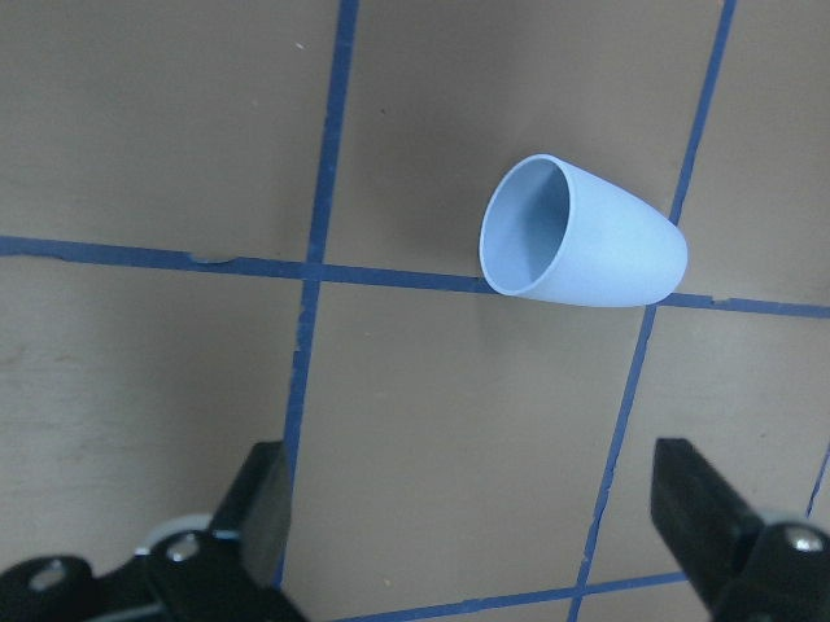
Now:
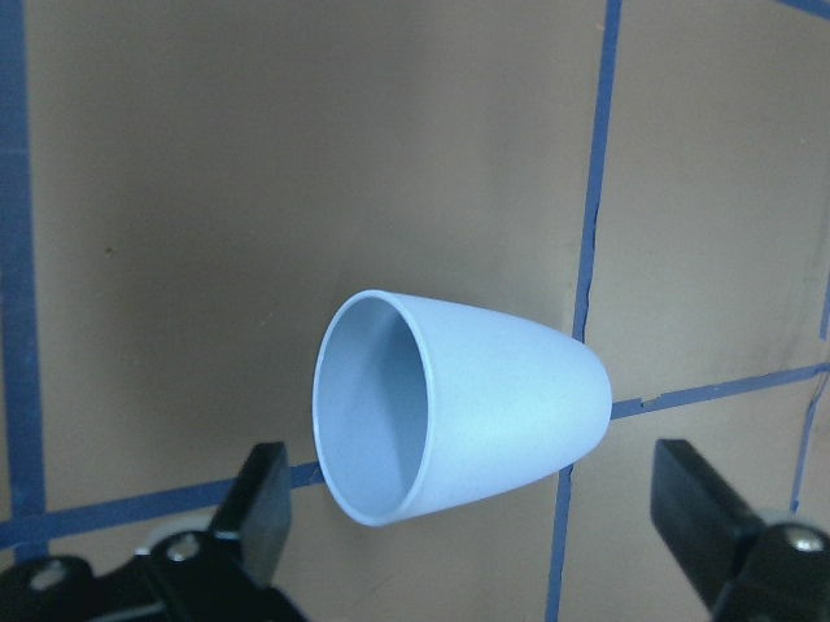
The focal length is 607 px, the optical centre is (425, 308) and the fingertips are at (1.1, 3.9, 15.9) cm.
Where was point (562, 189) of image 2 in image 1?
[674, 121]
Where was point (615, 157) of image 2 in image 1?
[718, 104]
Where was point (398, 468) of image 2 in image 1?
[530, 273]
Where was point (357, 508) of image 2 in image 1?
[499, 285]
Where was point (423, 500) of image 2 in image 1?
[550, 288]
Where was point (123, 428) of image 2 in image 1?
[371, 223]
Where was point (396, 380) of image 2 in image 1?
[539, 224]
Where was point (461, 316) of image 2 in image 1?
[599, 184]
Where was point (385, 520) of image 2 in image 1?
[518, 292]
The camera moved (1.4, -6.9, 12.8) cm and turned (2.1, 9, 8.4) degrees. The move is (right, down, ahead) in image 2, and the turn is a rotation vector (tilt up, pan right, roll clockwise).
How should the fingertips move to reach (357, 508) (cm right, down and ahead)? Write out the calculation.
Same point in image 1: (499, 285)
Lens distortion: small
Without the rotation = (499, 285) rotated by (-2.1, -9, -8.4) degrees = (401, 304)
Disparity in y = 304 − 508 = -204 px
Pixels from centre = 304 − 308 = -4 px
Depth = (focal length × move down − pixels from centre × move ahead) ÷ disparity = (607 × (-6.9) − (-4) × 12.8) ÷ (-204) = (-4188.3 − (-51.2)) ÷ (-204) = -4137.1 ÷ (-204) = 20.3 cm
Right of the camera = (x − centre x) × depth ÷ focal length = (357 − 425) × 20.3 ÷ 607 = -2.3 cm
Down from the camera = (y − centre y) × depth ÷ focal length = (508 − 308) × 20.3 ÷ 607 = 6.7 cm
From the fingertips = (right, down, depth) − fingertips = (-2.3, 6.7, 20.3) − (1.1, 3.9, 15.9) = (-3.4, 2.8, 4.4) cm
Would closing now pinch that exact spot? no
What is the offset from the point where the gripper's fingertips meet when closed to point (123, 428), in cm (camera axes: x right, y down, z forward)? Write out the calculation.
Same point in image 1: (371, 223)
Lens distortion: small
Without the rotation = (371, 223) rotated by (-2.1, -9, -8.4) degrees = (263, 260)
Disparity in y = 260 − 428 = -168 px
Pixels from centre = 260 − 308 = -48 px
Depth = (focal length × move down − pixels from centre × move ahead) ÷ disparity = (607 × (-6.9) − (-48) × 12.8) ÷ (-168) = (-4188.3 − (-614.4)) ÷ (-168) = -3573.9 ÷ (-168) = 21.3 cm
Right of the camera = (x − centre x) × depth ÷ focal length = (123 − 425) × 21.3 ÷ 607 = -10.6 cm
Down from the camera = (y − centre y) × depth ÷ focal length = (428 − 308) × 21.3 ÷ 607 = 4.2 cm
From the fingertips = (right, down, depth) − fingertips = (-10.6, 4.2, 21.3) − (1.1, 3.9, 15.9) = (-11.7, 0.3, 5.4) cm
Would closing now pinch that exact spot? no
